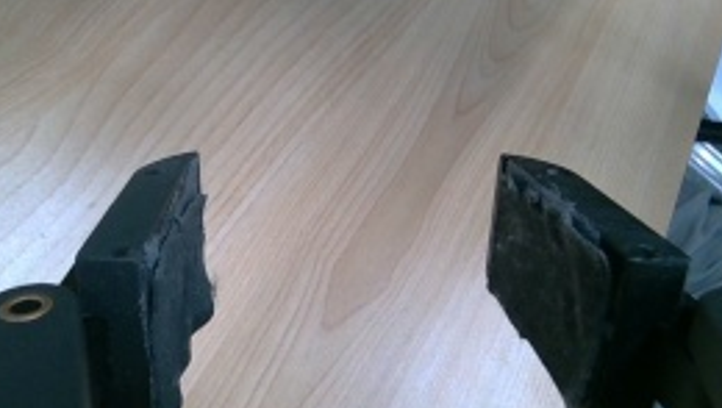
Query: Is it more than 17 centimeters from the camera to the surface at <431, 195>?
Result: yep
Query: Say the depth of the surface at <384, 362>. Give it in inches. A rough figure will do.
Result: 9 inches
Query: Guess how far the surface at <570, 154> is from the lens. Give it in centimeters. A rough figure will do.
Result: 32 centimeters
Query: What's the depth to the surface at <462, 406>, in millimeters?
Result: 243 millimeters
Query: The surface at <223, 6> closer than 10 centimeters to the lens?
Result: nope
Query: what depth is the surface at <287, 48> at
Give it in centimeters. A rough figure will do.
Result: 27 centimeters
